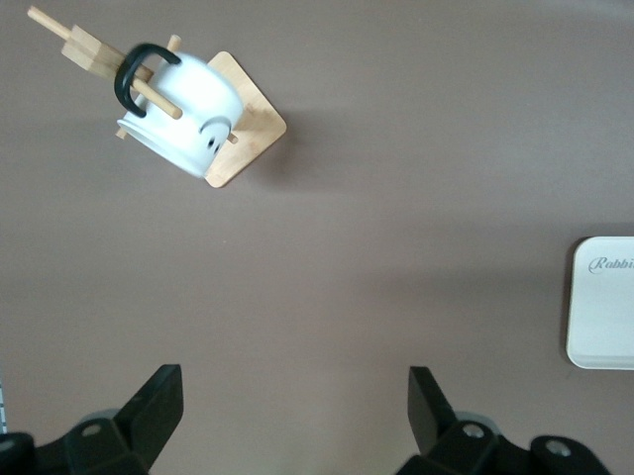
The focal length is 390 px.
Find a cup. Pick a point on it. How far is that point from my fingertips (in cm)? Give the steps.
Where the fingertips would meet: at (296, 386), depth ~ 16.4 cm
Cup: at (188, 141), depth ~ 35.1 cm
Forward = object depth - fingertip depth = 35.1 - 16.4 = 18.7 cm
Right of the fingertips ~ -11.0 cm
Down from the fingertips ~ -15.5 cm
Distance = sqrt(forward**2 + right**2 + down**2) = sqrt(18.7**2 + (-11.0)**2 + (-15.5)**2) = 26.7 cm
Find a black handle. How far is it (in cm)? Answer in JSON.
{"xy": [137, 54], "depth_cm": 31.5}
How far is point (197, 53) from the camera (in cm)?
61.6
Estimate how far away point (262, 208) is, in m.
0.643
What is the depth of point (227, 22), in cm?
60.7
